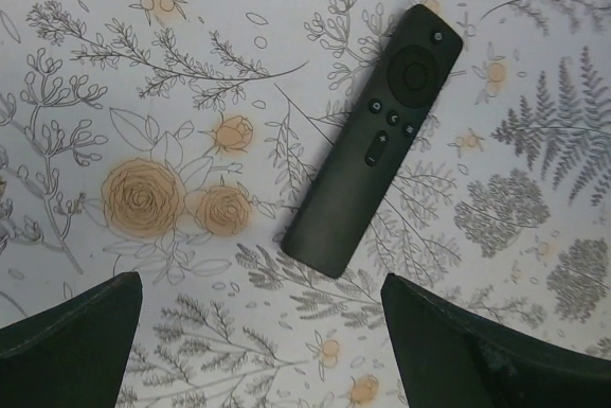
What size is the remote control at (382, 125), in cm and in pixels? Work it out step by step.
True size ≈ 14.8 cm
Endpoints: (308, 264), (440, 19)
Apparent size = √((440 − 308)² + (264 − 19)²) = 278 px
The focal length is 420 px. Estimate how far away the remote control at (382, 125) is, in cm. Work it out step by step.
Distance = focal length × true size ÷ apparent size = 420 × 14.8 ÷ 278 = 22.4 cm
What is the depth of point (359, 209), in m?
0.223
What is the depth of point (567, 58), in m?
0.261
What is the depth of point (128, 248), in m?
0.207
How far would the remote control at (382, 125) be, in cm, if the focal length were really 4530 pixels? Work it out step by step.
Distance = focal length × true size ÷ apparent size = 4530 × 14.8 ÷ 278 = 241.2 cm
